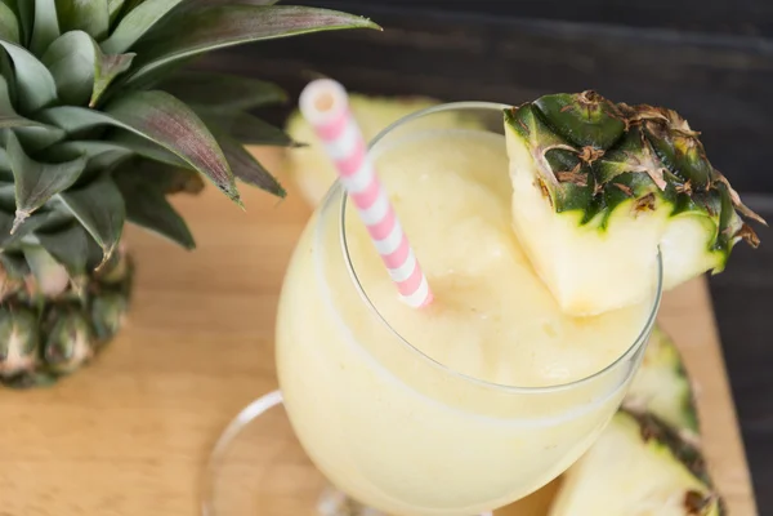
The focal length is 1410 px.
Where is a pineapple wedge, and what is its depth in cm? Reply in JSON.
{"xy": [616, 200], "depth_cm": 34.0}
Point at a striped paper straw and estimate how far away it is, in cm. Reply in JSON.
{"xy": [363, 185], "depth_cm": 30.5}
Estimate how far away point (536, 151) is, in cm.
34.1
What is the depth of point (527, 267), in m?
0.357
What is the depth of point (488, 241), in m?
0.357
